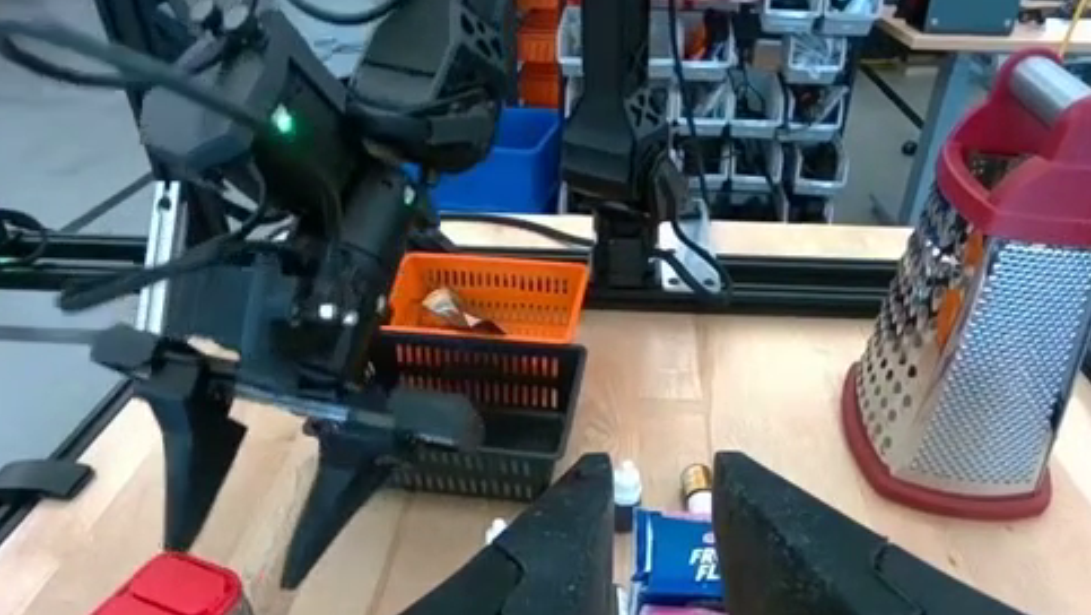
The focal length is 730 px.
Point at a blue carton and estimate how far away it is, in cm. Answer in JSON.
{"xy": [678, 568], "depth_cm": 26.1}
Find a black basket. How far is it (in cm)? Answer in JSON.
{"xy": [518, 378], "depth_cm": 51.0}
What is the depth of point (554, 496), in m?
0.087
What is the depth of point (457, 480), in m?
0.446
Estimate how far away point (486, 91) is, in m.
0.384
